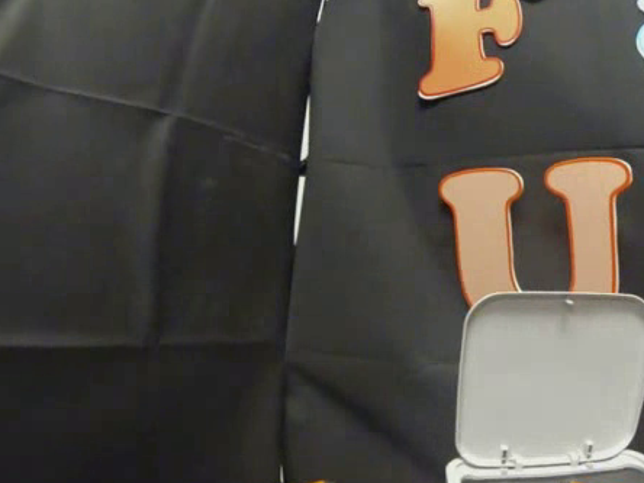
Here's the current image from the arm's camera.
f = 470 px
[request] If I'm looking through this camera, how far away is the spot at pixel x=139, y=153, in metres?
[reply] 0.344 m
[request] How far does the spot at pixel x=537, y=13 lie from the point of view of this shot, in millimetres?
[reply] 321 mm
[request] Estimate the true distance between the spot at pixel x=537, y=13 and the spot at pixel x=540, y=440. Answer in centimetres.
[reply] 36.8 cm
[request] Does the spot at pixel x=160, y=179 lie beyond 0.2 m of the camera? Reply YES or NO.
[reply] YES
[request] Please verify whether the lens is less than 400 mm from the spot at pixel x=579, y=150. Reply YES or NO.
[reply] YES
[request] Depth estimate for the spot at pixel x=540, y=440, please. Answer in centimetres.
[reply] 18.4 cm
